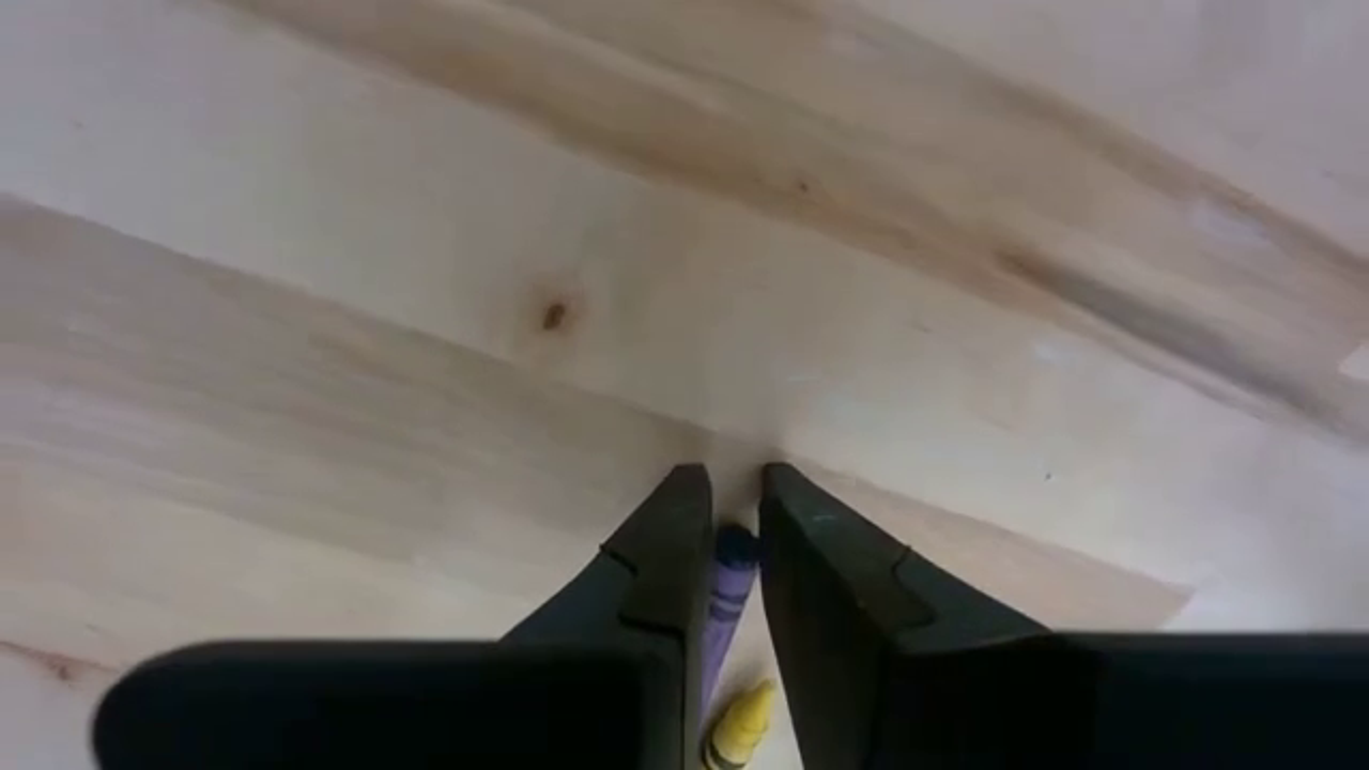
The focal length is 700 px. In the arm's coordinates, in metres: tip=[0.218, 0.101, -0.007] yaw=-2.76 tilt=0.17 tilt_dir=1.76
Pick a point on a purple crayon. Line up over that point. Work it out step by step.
Purple crayon: at (730, 576)
Spot straight below the gripper: (748, 490)
Error right in the picture ~ -0.003 m
Error up in the picture ~ -0.013 m
Picture right, in the arm's axes = (cos(yaw), sin(yaw)) = (cos(-2.76), sin(-2.76)) = (-0.928, -0.372)
Picture up, in the arm's axes = (-sin(yaw), cos(yaw)) = (0.372, -0.928)
Move = error right * picture right + error up * picture up = -0.003 * (-0.928, -0.372) + (-0.013) * (0.372, -0.928) = (-0.002, 0.013) m
New position = tip + move = (0.218, 0.101) + (-0.002, 0.013) = (0.216, 0.114) m
Length of the move = sqrt((-0.002)**2 + 0.013**2) = 0.013 m
Already lined up (within 0.02 m)? 0.013 < 0.02, so yes
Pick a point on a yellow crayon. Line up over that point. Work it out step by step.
Yellow crayon: at (741, 726)
Spot straight below the gripper: (748, 490)
Error right in the picture ~ 0.001 m
Error up in the picture ~ -0.051 m
Picture right, in the arm's axes = (cos(yaw), sin(yaw)) = (cos(-2.76), sin(-2.76)) = (-0.928, -0.372)
Picture up, in the arm's axes = (-sin(yaw), cos(yaw)) = (0.372, -0.928)
Move = error right * picture right + error up * picture up = 0.001 * (-0.928, -0.372) + (-0.051) * (0.372, -0.928) = (-0.020, 0.047) m
New position = tip + move = (0.218, 0.101) + (-0.020, 0.047) = (0.198, 0.148) m
Length of the move = sqrt((-0.020)**2 + 0.047**2) = 0.051 m
Already lined up (within 0.02 m)? 0.051 >= 0.02, so no
